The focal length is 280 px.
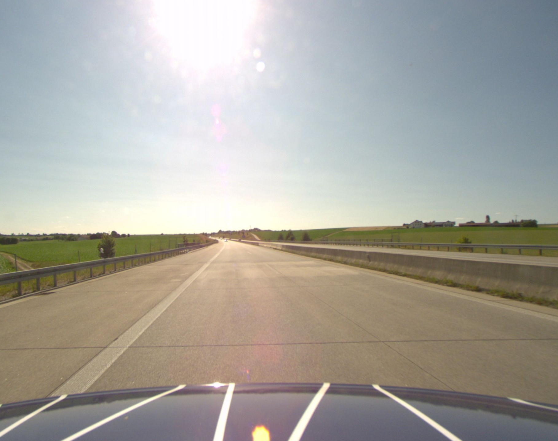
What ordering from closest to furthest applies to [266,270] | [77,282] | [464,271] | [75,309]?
[75,309] → [464,271] → [77,282] → [266,270]

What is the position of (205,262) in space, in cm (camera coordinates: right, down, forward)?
(-577, 320, 2088)

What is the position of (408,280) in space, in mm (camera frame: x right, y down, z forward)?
(4489, 2180, 10841)

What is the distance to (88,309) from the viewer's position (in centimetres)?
631

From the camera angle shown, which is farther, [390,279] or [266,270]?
[266,270]

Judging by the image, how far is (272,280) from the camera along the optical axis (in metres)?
10.9

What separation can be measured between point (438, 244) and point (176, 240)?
31.4 m

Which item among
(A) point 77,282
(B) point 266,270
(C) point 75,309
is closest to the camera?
(C) point 75,309

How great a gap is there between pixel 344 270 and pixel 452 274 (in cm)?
483

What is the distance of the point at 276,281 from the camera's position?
10.6 metres

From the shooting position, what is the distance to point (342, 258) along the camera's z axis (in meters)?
17.8

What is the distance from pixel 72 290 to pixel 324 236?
6531 centimetres

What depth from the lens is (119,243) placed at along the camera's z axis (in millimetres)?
26003

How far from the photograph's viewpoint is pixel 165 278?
11.9 metres

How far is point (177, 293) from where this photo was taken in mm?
8449

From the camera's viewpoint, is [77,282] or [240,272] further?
[240,272]

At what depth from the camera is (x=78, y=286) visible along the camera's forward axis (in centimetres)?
999

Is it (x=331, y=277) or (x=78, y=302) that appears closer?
(x=78, y=302)

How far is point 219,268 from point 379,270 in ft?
27.7

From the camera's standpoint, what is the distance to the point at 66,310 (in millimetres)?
6167

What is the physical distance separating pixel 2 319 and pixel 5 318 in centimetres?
5

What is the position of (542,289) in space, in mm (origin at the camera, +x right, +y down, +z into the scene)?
(5627, 1560, 7084)

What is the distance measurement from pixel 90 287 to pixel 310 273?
364 inches
